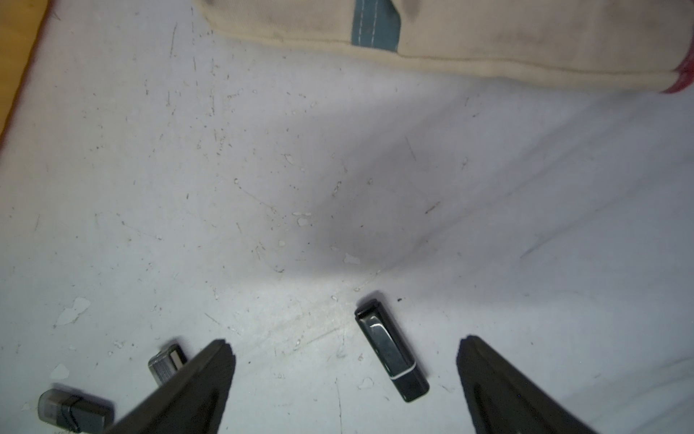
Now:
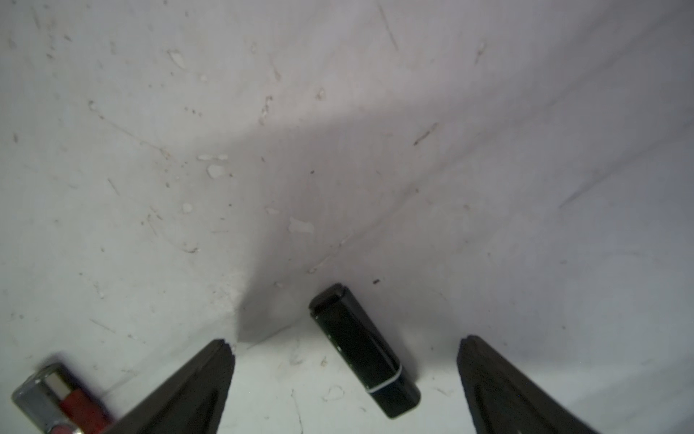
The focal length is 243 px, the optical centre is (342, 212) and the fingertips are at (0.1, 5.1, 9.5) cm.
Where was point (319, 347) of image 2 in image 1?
[358, 345]
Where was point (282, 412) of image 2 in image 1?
[327, 396]
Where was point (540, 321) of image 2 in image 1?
[514, 337]
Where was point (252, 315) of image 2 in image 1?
[314, 318]
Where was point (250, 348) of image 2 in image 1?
[309, 342]
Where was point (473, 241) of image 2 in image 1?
[464, 276]
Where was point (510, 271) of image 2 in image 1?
[490, 298]
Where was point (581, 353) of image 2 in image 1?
[546, 365]
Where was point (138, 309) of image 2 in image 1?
[239, 308]
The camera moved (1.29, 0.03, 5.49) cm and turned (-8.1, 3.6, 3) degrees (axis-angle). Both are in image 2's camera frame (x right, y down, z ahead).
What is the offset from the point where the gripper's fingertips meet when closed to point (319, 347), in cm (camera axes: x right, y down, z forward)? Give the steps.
Same point in image 1: (358, 345)
Lens distortion: small, but non-square pixels can throw off triangulation
Depth by eye ≈ 10.3 cm
Right of the camera ≈ -1.0 cm
Down from the camera ≈ 5.3 cm
Offset = (right, down, depth) − fingertips = (-1.0, 5.3, 10.3) − (0.1, 5.1, 9.5) = (-1.1, 0.2, 0.8) cm
Between the fingers? maybe
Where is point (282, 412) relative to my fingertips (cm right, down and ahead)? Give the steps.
Same point in image 1: (327, 396)
Lens distortion: small
Without the rotation = (327, 396) rotated by (8.1, -3.6, -3) degrees = (322, 348)
Shift in y = 348 − 412 = -64 px
Pixels from centre = 348 − 212 = 136 px
Depth = (focal length × move down − pixels from centre × move ahead) ÷ shift = (243 × 0.03 − 136 × 5.49) ÷ (-64) = (7.29 − 746.64) ÷ (-64) = -739.35 ÷ (-64) = 11.6 cm
Right of the camera ≈ -2.9 cm
Down from the camera ≈ 8.9 cm
Offset = (right, down, depth) − fingertips = (-2.9, 8.9, 11.6) − (0.1, 5.1, 9.5) = (-3.0, 3.8, 2.1) cm
Between the fingers? no
